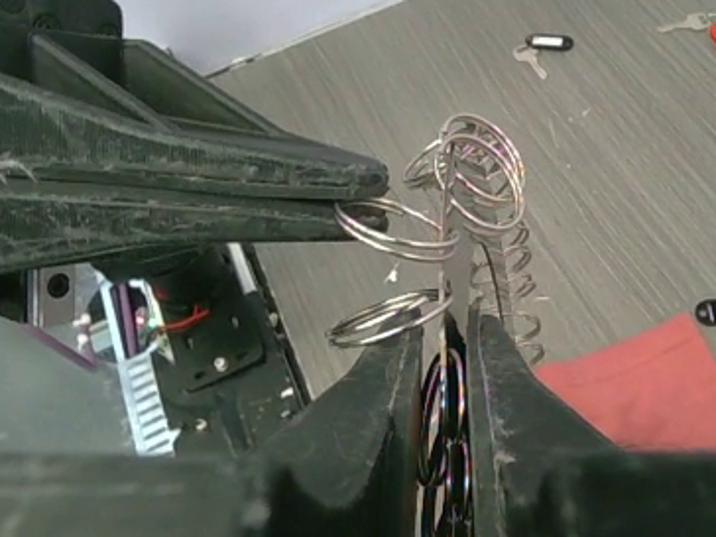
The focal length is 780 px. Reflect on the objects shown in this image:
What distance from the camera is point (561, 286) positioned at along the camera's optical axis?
619mm

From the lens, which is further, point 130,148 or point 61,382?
point 61,382

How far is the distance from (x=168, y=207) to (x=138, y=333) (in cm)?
57.6

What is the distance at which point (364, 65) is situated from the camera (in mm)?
801

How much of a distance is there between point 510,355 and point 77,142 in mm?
77

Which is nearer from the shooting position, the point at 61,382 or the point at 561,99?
the point at 61,382

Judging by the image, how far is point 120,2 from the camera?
81.0 centimetres

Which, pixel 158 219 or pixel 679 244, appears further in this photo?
pixel 679 244

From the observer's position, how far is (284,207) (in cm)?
13.8

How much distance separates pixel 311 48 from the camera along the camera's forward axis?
0.830 m

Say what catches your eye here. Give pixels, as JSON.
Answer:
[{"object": "keyring", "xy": [471, 178]}]

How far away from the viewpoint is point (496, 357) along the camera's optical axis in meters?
0.114

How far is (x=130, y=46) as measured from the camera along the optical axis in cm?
18.1

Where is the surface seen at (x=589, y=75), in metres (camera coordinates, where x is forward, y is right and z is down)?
(0.729, 0.226, -0.189)

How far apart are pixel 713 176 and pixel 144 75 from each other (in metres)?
0.585

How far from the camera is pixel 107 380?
66.6 centimetres

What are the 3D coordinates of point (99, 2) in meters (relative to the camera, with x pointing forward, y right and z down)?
(0.178, -0.057, -0.060)

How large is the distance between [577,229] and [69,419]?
0.443 metres
